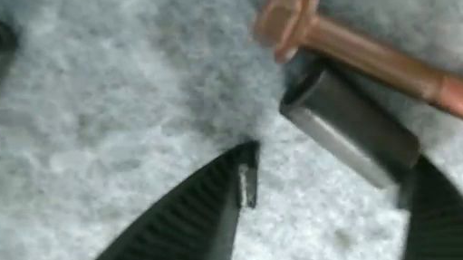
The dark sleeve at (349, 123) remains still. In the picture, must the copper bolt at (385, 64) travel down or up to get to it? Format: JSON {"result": "down"}
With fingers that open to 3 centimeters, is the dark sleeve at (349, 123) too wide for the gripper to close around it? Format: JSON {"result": false}
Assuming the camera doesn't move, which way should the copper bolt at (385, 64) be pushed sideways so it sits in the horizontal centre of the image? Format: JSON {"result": "left"}
